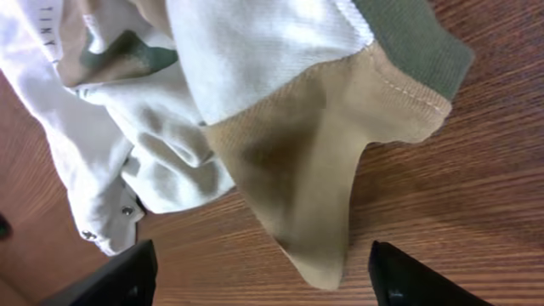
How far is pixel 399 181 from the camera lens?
10.8cm

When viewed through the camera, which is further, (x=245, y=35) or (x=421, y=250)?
(x=421, y=250)

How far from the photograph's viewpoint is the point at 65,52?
0.341ft

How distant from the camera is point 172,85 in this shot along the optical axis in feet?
0.317

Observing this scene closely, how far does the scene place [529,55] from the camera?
7.4 cm

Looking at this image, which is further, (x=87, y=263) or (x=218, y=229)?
(x=87, y=263)

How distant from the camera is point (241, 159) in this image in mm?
84

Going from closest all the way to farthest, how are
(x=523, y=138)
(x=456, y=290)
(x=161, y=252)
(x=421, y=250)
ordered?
(x=456, y=290)
(x=523, y=138)
(x=421, y=250)
(x=161, y=252)

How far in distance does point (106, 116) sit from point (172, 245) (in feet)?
0.391

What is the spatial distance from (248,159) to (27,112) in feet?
0.671

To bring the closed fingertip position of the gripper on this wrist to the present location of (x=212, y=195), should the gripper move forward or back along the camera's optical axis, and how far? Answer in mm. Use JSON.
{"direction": "forward", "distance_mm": 39}

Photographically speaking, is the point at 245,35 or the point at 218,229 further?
the point at 218,229

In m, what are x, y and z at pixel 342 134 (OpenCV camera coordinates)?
(0.023, -0.006, 0.088)

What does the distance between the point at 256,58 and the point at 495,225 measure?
0.350 ft

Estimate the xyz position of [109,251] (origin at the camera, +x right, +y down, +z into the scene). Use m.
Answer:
(-0.120, 0.074, 0.205)

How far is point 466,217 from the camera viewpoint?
0.343 feet

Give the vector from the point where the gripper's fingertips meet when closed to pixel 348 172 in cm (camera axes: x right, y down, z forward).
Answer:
(2.9, -2.8, 0.6)

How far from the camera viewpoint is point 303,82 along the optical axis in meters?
0.071

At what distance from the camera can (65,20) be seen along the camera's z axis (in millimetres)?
106

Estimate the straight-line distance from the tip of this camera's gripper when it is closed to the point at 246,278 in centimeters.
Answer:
11.1

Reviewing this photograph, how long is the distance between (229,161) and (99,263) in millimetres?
303

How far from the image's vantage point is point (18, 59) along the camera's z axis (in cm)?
12.3

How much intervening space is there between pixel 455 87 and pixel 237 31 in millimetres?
60

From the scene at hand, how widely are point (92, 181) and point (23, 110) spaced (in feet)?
0.370

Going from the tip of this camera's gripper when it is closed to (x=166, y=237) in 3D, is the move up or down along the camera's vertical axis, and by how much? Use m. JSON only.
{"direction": "down", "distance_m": 0.030}

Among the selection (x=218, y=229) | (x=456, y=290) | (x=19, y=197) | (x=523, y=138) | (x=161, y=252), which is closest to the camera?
(x=456, y=290)

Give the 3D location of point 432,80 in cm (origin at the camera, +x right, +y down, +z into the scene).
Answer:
(4.2, -1.9, 7.1)
